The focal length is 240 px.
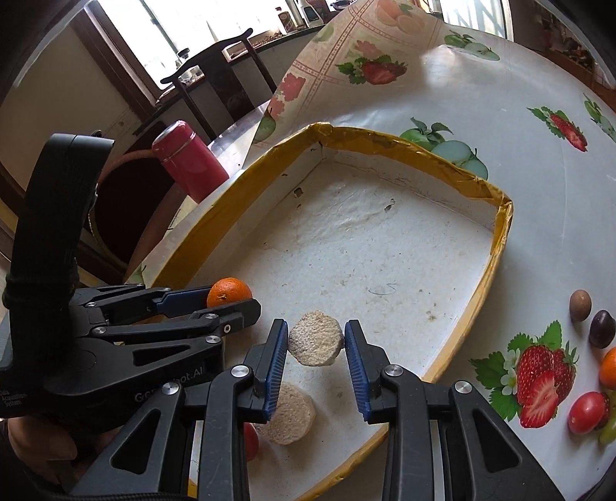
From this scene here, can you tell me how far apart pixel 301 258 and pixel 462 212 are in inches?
5.25

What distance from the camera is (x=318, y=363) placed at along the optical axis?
0.112 metres

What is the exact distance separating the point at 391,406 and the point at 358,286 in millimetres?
101

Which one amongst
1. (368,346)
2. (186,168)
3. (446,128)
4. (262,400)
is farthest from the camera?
(186,168)

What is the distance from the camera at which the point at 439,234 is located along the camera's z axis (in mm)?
156

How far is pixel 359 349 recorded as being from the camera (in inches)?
3.65

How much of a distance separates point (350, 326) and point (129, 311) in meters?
0.139

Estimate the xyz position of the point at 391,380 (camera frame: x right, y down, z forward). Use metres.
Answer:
(0.027, 0.040, 0.073)

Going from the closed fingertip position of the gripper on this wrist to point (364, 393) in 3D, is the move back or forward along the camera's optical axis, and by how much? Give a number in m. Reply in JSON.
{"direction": "back", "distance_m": 0.057}

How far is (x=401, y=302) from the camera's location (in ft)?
0.475

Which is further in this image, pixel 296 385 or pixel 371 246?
pixel 371 246

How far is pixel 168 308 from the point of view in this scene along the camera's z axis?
0.141m

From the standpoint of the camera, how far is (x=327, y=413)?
0.125m

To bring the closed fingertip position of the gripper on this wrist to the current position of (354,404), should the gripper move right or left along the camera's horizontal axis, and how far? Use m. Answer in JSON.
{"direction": "right", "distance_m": 0.023}

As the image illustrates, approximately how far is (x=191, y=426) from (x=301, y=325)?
0.248 feet

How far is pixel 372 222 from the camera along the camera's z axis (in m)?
0.180

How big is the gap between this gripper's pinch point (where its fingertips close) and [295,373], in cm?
4.0

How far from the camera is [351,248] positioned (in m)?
0.176

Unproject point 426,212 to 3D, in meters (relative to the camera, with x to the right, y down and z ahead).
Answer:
(0.087, -0.041, 0.167)

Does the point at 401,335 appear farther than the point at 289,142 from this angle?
No

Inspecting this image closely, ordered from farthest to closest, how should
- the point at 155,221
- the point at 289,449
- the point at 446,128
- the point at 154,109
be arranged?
the point at 154,109, the point at 155,221, the point at 446,128, the point at 289,449

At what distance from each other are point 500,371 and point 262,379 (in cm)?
14.0

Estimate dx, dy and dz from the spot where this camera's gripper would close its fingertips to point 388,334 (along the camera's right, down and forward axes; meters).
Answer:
(0.045, 0.006, 0.009)

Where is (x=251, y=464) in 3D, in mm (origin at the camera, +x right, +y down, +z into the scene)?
(-43, 138, 117)

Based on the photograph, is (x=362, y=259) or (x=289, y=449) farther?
(x=362, y=259)

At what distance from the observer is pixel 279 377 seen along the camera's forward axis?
86 millimetres

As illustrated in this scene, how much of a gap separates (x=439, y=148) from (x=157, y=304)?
0.260 meters
